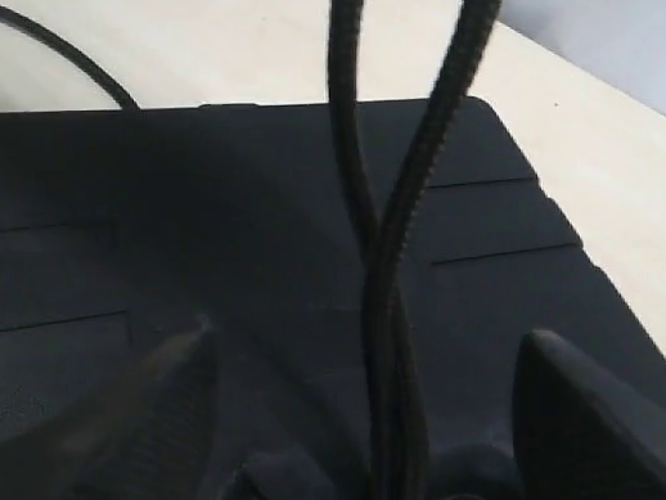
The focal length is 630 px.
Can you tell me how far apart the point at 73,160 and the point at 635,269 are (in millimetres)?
290

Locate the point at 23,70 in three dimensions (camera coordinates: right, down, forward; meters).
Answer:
(-0.163, -0.096, 0.340)

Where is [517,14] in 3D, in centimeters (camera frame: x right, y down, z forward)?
(13.9, -17.7, 46.9)

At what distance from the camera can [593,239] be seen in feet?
1.172

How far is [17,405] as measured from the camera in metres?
0.175

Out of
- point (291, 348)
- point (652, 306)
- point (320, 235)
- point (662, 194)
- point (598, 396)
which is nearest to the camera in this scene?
point (598, 396)

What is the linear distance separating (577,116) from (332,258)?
27.0 centimetres

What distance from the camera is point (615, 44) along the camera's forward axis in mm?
434

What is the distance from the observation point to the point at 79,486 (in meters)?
0.075

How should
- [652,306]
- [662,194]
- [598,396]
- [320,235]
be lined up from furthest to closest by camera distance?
[662,194]
[652,306]
[320,235]
[598,396]

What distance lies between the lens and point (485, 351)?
21.8cm

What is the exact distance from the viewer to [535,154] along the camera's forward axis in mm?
390

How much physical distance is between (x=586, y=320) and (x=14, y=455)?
0.205 metres

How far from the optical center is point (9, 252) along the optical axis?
0.202 meters

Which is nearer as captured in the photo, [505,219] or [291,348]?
[291,348]

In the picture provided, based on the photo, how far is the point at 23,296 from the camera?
7.65 inches

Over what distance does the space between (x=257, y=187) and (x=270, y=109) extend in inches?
1.78

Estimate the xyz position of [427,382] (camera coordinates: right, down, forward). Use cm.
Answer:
(3.1, 4.3, 20.6)

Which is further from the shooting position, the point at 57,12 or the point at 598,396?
the point at 57,12

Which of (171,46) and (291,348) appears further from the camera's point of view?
(171,46)

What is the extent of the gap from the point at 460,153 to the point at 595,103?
210mm

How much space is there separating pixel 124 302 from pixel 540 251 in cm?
15.7

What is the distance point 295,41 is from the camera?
407 mm
